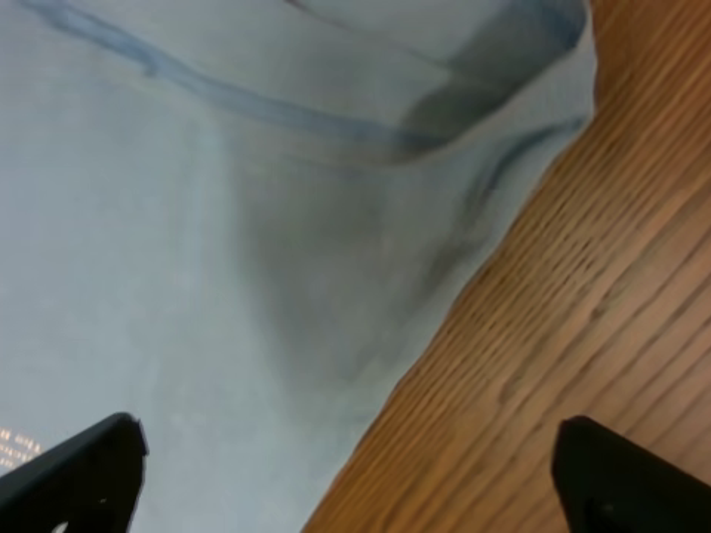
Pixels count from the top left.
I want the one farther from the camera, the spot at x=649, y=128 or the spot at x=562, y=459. The spot at x=649, y=128.
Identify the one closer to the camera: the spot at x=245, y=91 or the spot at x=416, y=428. The spot at x=245, y=91.
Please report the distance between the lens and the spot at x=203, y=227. ~16.7 cm.
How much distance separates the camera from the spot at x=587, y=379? ~17.9 cm.
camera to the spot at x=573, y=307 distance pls ~16.9 cm.
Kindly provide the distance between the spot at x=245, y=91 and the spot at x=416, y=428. ~14.0 cm.
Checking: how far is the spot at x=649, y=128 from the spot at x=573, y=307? ~6.2 cm.
